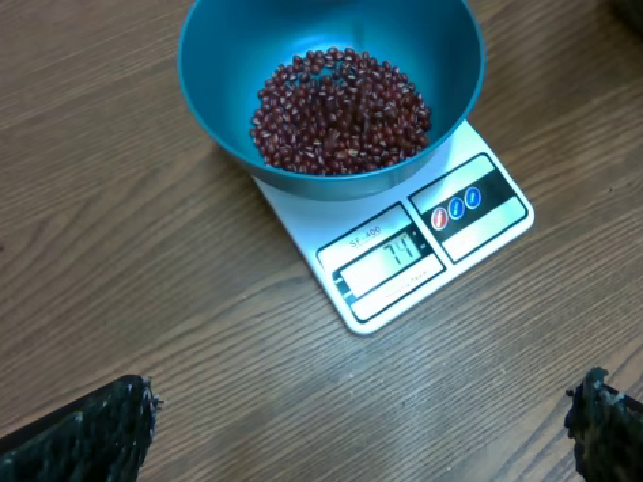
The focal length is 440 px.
To line up with the bowl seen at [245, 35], the gripper must shift left.
Measured sideways from the fingers, the position of the scale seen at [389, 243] is 1.4 centimetres to the right.
Measured along the approach axis, the fingertips are short of the scale by 19.3 centimetres.
In this image, the depth of the bowl is roughly 28.3 centimetres.
